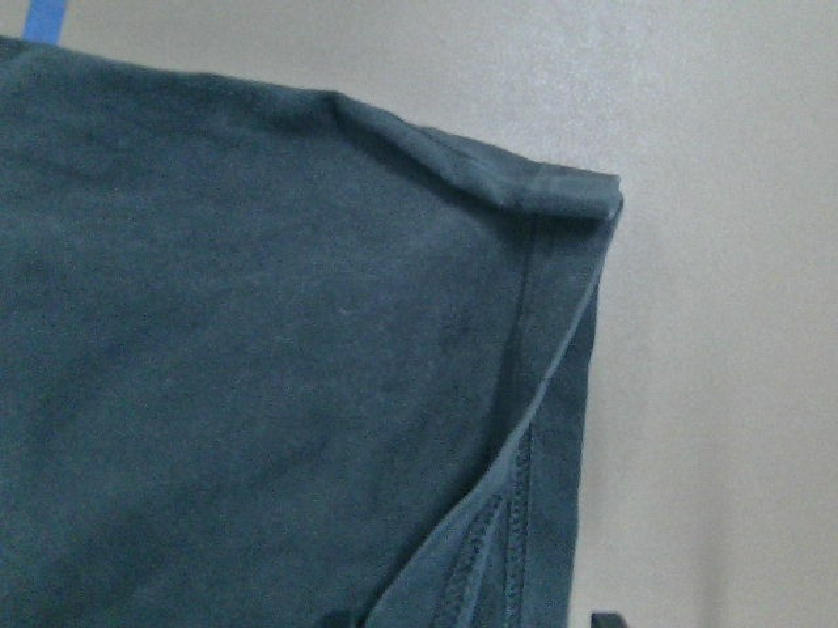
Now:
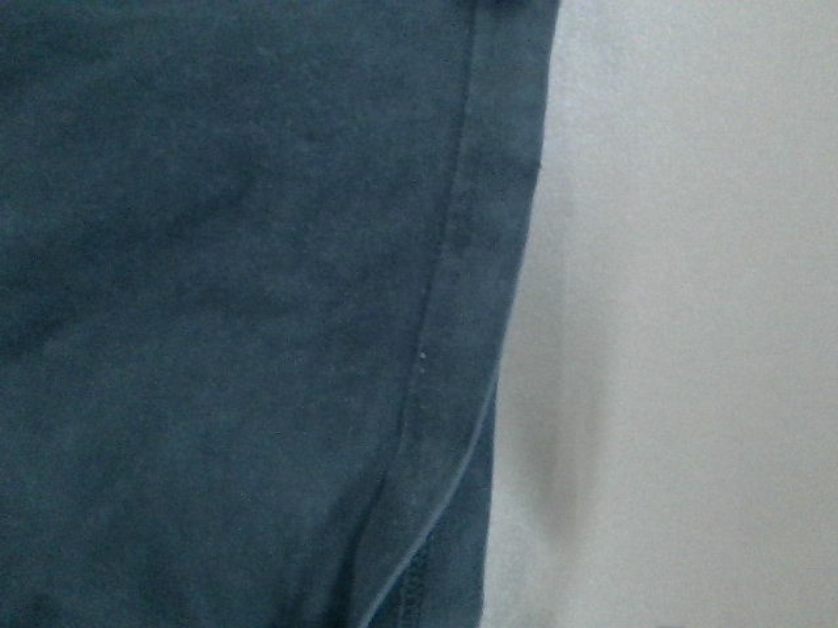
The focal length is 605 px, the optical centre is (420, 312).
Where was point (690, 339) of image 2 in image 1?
[767, 559]
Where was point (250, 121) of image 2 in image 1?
[331, 377]
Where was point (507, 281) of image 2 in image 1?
[577, 515]
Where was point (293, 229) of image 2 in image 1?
[370, 476]
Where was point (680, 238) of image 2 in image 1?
[747, 455]
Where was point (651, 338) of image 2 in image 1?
[726, 559]
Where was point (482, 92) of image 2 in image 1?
[543, 331]
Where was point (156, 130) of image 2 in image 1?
[247, 391]
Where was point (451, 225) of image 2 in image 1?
[519, 461]
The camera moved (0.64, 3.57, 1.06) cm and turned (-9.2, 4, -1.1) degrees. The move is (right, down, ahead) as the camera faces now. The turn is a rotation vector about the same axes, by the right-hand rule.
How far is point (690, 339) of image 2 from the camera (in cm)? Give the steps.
In image 1: (767, 559)
Lens distortion: small
Without the rotation = (767, 559) rotated by (9.2, -4, 1.1) degrees = (694, 451)
Parallax in y = 451 − 339 = 112 px
Pixels from centre = 451 − 312 = 139 px
Depth = (focal length × move down − pixels from centre × move ahead) / parallax = (605 × 3.57 − 139 × 1.06) / 112 = (2159.85 − 147.34) / 112 = 2012.51 / 112 = 18.0 cm
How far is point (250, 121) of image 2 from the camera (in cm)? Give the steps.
In image 1: (331, 377)
Lens distortion: small
Without the rotation = (331, 377) rotated by (9.2, -4, 1.1) degrees = (287, 278)
Parallax in y = 278 − 121 = 157 px
Pixels from centre = 278 − 312 = -34 px
Depth = (focal length × move down − pixels from centre × move ahead) / parallax = (605 × 3.57 − (-34) × 1.06) / 157 = (2159.85 − (-36.04)) / 157 = 2195.89 / 157 = 14.0 cm
